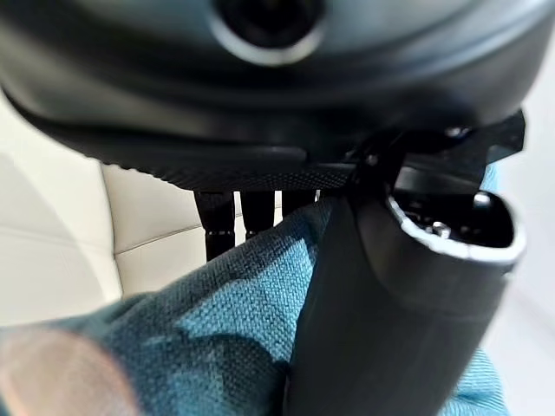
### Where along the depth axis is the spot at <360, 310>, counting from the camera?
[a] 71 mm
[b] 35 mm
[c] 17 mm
a

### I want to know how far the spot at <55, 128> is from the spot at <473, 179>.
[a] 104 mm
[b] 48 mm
a

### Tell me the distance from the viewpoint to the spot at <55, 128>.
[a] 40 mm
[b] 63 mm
b

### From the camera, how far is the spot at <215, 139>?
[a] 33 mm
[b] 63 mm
b

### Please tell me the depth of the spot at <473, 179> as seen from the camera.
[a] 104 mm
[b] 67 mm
b

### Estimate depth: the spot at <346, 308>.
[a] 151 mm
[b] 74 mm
b

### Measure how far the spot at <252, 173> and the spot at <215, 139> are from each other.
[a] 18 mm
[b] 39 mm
a

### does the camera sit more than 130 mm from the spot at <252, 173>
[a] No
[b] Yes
a

